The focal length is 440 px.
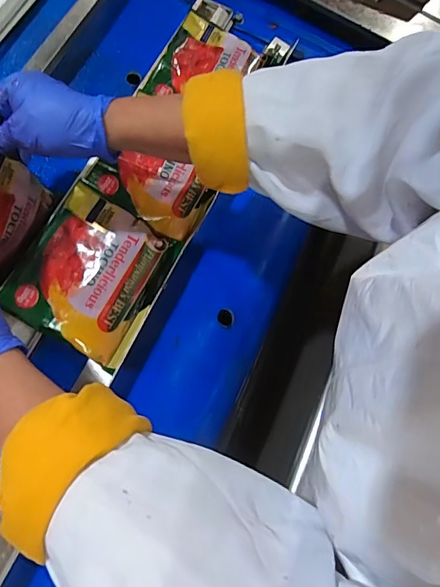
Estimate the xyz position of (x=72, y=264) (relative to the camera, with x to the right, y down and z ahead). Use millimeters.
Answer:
(-148, -31, 424)

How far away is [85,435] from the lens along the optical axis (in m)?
0.26

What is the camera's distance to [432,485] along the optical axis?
19.2cm

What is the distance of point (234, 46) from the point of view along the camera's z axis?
49.7 cm

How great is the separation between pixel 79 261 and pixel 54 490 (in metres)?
0.23

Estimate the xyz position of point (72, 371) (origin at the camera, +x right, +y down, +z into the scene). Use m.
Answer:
(-0.141, 0.069, 0.421)

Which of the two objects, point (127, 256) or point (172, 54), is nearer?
point (127, 256)

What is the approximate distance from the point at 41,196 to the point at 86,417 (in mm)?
247

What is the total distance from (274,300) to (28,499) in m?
0.32

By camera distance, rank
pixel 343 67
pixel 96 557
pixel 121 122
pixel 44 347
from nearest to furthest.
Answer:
1. pixel 96 557
2. pixel 343 67
3. pixel 121 122
4. pixel 44 347

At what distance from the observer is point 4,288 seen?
1.311 feet

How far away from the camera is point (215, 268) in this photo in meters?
0.49

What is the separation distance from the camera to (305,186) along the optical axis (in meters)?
0.34

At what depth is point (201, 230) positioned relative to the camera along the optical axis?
1.561 feet

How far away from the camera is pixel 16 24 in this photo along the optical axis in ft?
1.52

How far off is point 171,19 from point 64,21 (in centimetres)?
13.7

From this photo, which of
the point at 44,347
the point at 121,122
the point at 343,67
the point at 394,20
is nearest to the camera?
the point at 343,67

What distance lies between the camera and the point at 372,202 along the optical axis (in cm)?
31.6

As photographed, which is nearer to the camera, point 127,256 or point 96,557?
point 96,557

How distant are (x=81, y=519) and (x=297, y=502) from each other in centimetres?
12.8

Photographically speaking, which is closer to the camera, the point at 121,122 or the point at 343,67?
the point at 343,67

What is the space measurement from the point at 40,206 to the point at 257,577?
1.132 feet

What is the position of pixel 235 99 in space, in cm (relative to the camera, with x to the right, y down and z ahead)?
(1.1, -14.7, 31.3)
